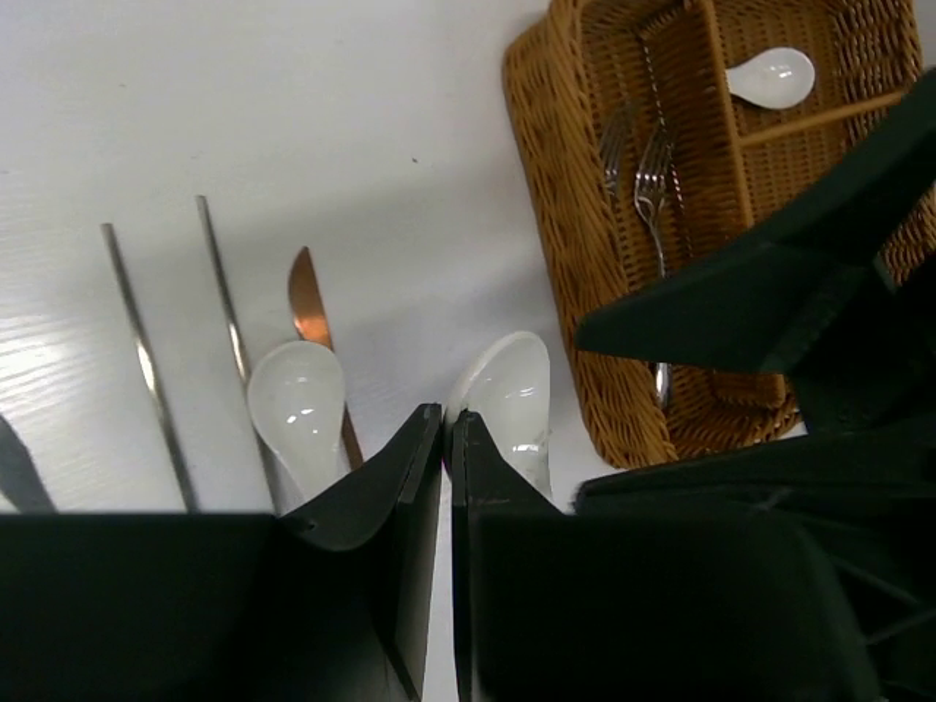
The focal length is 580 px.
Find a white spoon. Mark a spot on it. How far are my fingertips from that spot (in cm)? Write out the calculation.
Where the fingertips would meet: at (444, 420), depth ≈ 14.9 cm
White spoon: at (297, 380), depth ≈ 24.6 cm
Forward = object depth - fingertip depth = 24.6 - 14.9 = 9.7 cm
Right of the fingertips ≈ -6.7 cm
Down from the fingertips ≈ -0.6 cm
Total distance = √(forward² + right² + down²) = √(9.7² + (-6.7)² + (-0.6)²) = 11.8 cm
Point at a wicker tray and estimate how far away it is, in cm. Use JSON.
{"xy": [595, 54], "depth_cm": 34.6}
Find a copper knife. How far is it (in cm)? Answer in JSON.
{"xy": [310, 321], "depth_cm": 26.6}
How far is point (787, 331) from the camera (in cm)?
18.4
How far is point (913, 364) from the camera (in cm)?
15.0
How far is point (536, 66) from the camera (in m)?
0.290
